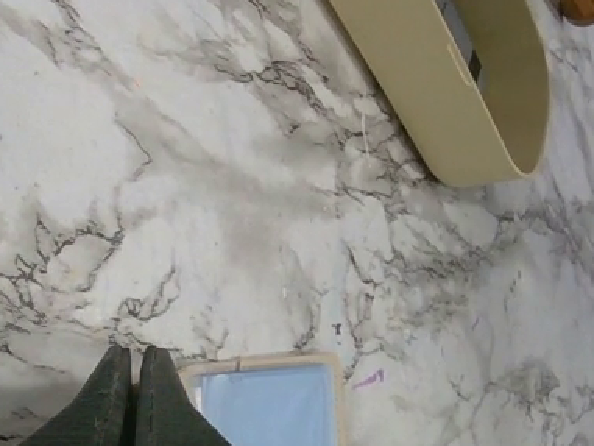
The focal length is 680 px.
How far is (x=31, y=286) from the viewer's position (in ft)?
0.556

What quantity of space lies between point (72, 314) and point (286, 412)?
9.4cm

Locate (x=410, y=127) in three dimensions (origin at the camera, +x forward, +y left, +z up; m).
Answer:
(0.349, -0.053, 0.046)

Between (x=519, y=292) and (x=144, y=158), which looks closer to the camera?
(x=144, y=158)

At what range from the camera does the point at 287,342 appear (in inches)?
10.16

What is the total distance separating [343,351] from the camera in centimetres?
29.0

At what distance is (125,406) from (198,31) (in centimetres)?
16.6

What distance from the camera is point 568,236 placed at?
1.888 ft

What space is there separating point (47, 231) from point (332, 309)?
0.465 ft

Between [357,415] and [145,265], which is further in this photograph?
[357,415]

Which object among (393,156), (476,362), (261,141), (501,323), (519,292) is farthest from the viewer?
(519,292)

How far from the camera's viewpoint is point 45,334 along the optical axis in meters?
0.171

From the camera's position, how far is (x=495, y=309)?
43.3cm

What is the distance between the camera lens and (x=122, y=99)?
0.673 feet

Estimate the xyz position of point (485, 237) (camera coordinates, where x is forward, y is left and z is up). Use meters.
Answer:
(0.433, -0.111, -0.010)

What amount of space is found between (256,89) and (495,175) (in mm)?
149

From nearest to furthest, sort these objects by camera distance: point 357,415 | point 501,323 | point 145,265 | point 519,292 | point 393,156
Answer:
point 145,265 → point 357,415 → point 393,156 → point 501,323 → point 519,292

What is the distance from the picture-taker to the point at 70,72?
7.49 inches

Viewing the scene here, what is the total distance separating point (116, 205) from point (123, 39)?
0.053m

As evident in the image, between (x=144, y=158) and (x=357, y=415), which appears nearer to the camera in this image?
(x=144, y=158)

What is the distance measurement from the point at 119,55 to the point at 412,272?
19.6cm

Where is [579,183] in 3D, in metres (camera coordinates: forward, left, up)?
(0.614, -0.229, 0.031)

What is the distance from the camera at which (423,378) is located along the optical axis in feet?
1.135
